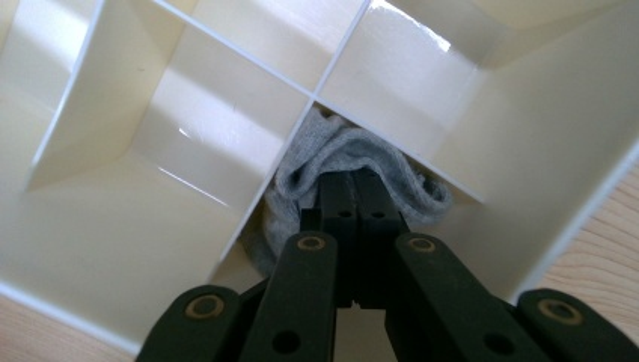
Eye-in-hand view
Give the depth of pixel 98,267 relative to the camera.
Estimated at 8 cm.

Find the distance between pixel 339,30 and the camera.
Estimated at 13 cm.

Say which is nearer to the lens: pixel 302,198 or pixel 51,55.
pixel 302,198

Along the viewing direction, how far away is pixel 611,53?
Looks like 8 cm.

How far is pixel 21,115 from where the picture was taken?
Maybe 12 cm.

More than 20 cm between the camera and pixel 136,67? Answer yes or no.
no

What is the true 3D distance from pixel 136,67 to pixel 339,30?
About 7 cm, straight-line.

